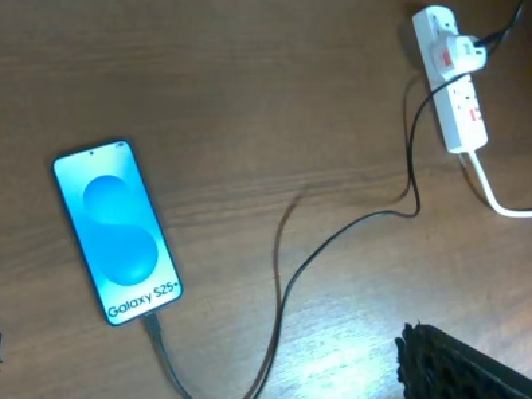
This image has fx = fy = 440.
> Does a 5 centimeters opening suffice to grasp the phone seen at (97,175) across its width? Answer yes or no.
no
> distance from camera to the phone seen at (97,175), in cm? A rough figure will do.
The camera is 40 centimeters from the phone seen at (97,175).
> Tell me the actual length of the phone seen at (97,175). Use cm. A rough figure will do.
Somewhere around 16 centimeters.
